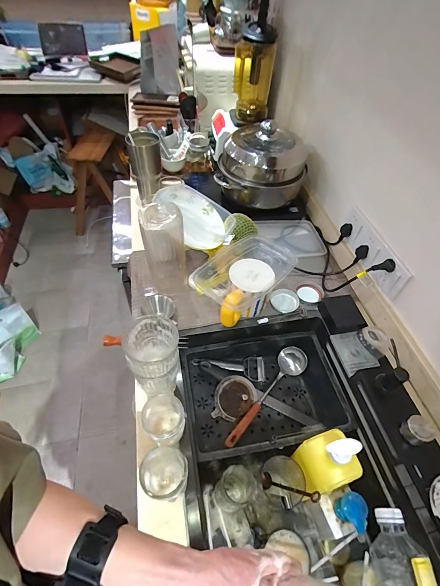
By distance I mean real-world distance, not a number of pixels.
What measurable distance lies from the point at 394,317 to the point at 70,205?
2232 mm

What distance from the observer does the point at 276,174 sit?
82.8 centimetres

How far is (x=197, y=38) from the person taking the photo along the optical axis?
1029 mm

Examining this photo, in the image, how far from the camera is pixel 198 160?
1.077 m

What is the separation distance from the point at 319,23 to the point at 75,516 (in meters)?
1.161

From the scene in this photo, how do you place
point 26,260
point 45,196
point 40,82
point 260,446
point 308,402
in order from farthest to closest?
1. point 45,196
2. point 26,260
3. point 40,82
4. point 308,402
5. point 260,446

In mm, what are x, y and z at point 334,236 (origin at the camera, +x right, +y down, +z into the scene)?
(309, -154, 820)

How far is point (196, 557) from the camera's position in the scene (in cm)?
29.8

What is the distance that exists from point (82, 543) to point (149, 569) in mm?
68

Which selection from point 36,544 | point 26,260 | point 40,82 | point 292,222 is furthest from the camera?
point 26,260

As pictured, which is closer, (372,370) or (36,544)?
(36,544)

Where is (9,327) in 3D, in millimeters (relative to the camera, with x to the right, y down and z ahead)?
(-927, 154, 1332)

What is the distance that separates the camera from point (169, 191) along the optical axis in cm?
71.0

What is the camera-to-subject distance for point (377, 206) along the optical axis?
78.6cm

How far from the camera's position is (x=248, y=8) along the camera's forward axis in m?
0.974

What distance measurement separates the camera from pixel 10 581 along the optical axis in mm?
276

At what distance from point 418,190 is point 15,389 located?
5.355 ft

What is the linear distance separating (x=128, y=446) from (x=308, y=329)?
0.914 meters

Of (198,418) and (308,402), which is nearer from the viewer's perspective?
(198,418)

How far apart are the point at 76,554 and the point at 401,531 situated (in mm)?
468

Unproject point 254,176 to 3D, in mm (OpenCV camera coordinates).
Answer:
(94, -320, 830)

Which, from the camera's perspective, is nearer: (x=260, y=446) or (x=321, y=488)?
(x=321, y=488)

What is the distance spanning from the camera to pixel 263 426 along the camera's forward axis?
0.657 metres
